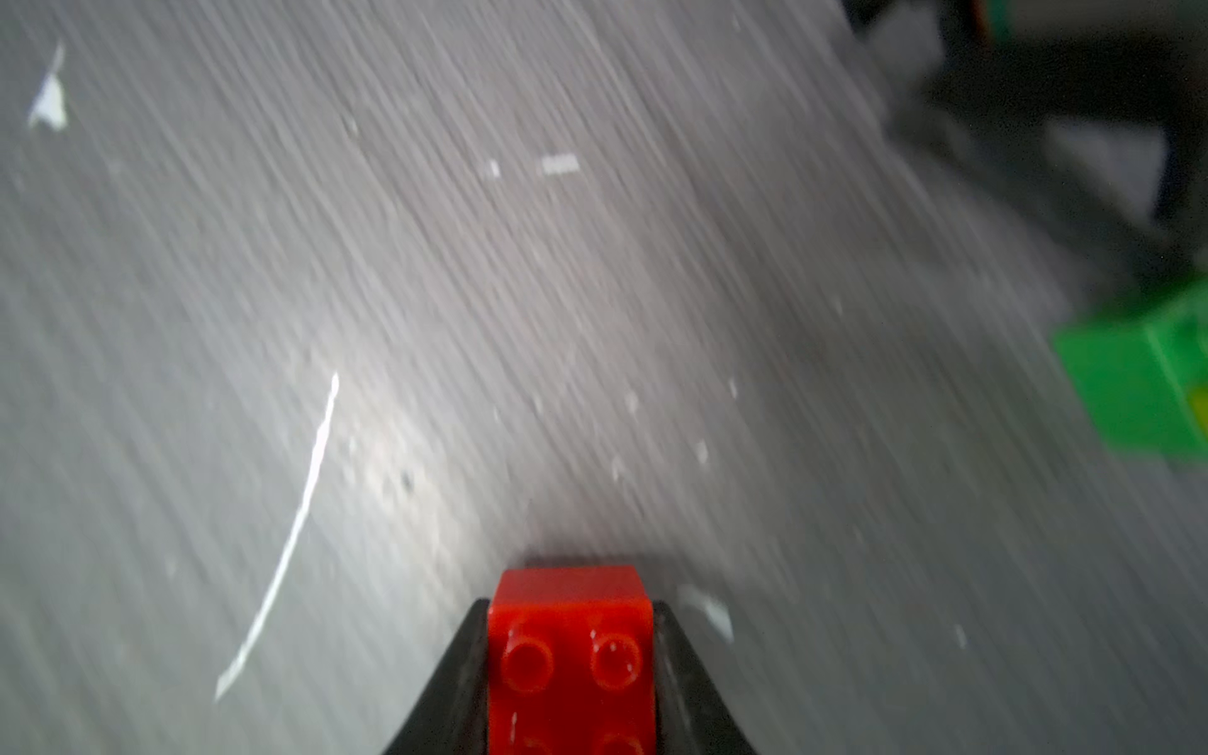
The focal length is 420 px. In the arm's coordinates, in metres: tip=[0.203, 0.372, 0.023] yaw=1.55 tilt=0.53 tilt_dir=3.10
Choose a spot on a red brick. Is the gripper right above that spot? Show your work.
Red brick: at (568, 654)
Spot straight below the gripper: (590, 621)
Gap right in the picture ≈ -0.004 m
Gap up in the picture ≈ 0.003 m
Picture right, in the arm's axes = (cos(yaw), sin(yaw)) = (cos(1.55), sin(1.55)) = (0.021, 1.000)
Picture up, in the arm's axes = (-sin(yaw), cos(yaw)) = (-1.000, 0.021)
Move = gap right · picture right + gap up · picture up = -0.004 · (0.021, 1.000) + 0.003 · (-1.000, 0.021) = (-0.003, -0.004) m
Goal = tip + move = (0.203, 0.372) + (-0.003, -0.004) = (0.200, 0.368) m
Distance to move = √((-0.003)² + (-0.004)²) = 0.005 m
Lined up (within 0.02 m)? 0.005 < 0.02, so yes
